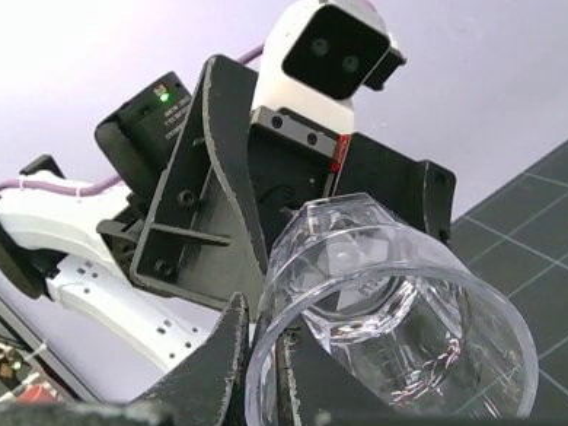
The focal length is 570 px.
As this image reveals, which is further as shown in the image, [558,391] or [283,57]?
[558,391]

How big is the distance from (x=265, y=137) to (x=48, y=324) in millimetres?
663

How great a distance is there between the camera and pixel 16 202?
49.8cm

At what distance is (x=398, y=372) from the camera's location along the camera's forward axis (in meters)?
0.15

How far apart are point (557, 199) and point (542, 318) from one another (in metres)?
0.22

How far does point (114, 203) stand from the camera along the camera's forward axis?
43.5 cm

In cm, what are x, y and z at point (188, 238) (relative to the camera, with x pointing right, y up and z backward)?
(-3.7, -1.0, -22.0)

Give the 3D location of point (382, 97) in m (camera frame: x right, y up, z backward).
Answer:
(0.140, 0.165, -0.829)

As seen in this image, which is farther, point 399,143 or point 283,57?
point 399,143

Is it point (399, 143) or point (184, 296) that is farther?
point (399, 143)

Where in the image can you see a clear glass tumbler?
(402, 318)

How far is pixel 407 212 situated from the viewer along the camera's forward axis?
0.930 feet

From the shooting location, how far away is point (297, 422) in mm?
74

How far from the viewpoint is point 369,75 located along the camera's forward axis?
0.29 m

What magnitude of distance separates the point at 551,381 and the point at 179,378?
49.1 centimetres

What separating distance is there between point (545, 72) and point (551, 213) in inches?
10.53

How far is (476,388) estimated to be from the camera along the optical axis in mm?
129

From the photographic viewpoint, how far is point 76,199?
462 mm
